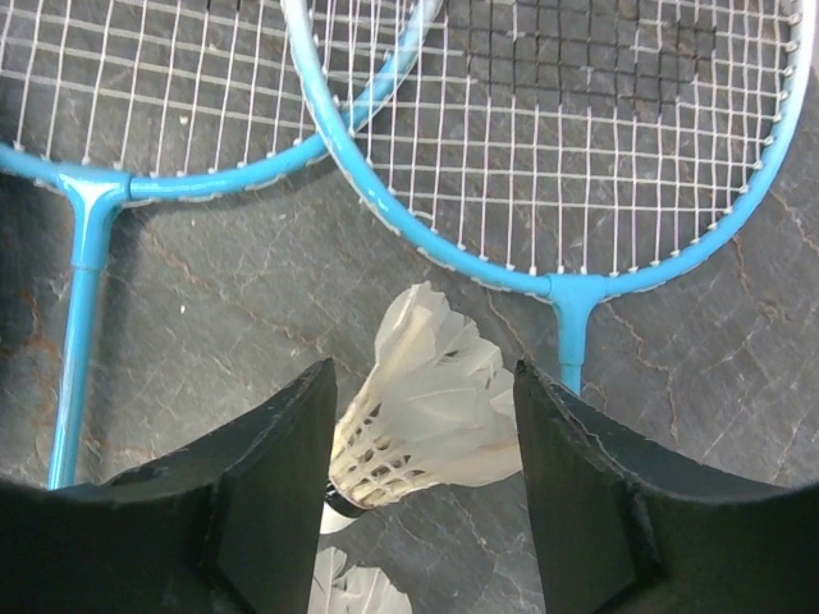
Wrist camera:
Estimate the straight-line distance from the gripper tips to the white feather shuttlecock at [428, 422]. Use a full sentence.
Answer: Measured at the fingertips, my distance to the white feather shuttlecock at [428, 422] is 1.4 cm.
